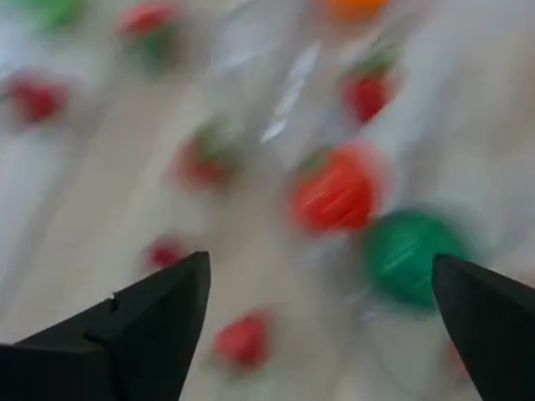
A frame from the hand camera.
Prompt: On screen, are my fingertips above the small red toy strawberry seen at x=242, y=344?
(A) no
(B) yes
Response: (B)

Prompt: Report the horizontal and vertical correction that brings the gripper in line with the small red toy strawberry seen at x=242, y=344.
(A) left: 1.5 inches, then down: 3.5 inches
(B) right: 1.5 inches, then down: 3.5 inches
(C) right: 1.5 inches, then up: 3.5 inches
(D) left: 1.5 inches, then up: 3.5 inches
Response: (A)

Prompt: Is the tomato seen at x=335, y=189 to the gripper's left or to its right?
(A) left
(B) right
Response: (B)

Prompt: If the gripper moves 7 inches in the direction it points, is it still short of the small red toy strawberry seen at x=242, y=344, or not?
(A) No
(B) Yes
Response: (A)

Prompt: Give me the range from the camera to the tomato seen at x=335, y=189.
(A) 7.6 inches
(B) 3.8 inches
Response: (A)

